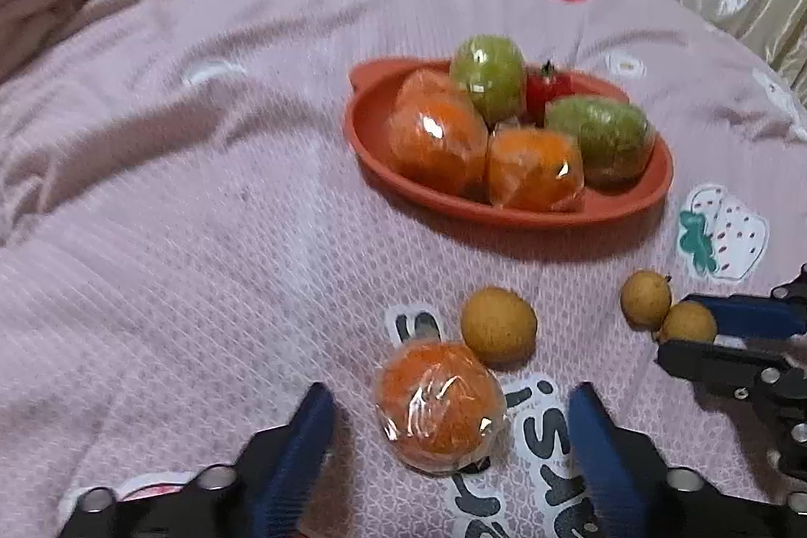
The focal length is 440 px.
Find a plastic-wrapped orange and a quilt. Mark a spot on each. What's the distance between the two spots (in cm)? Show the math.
Plastic-wrapped orange: at (442, 412), depth ≈ 11.4 cm
Quilt: at (163, 258), depth ≈ 13.7 cm
Difference across the image ≈ 11.2 cm
Depth difference = 13.7 - 11.4 = 2.3 cm
Total distance = √(difference across the image² + depth difference²) = √(11.2² + 2.3²) = 11.4 cm
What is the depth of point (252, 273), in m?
0.14
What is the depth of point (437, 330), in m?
0.15
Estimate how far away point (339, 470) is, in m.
0.12
